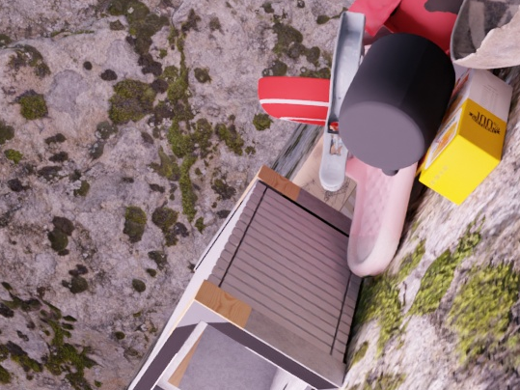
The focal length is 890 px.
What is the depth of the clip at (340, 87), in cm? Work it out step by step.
Opposite edges: (353, 11), (328, 192)
Physical span ≈ 16.9 cm
Apparent span = √((353 − 328)² + (192 − 11)²) = 183 px
Distance = focal length × physical span / apparent span = 890 × 16.9 / 183 = 82.2 cm
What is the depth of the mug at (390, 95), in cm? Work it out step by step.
Opposite edges: (426, 38), (365, 163)
Physical span ≈ 12.2 cm
Apparent span = √((426 − 365)² + (163 − 38)²) = 139 px
Distance = focal length × physical span / apparent span = 890 × 12.2 / 139 = 78.1 cm
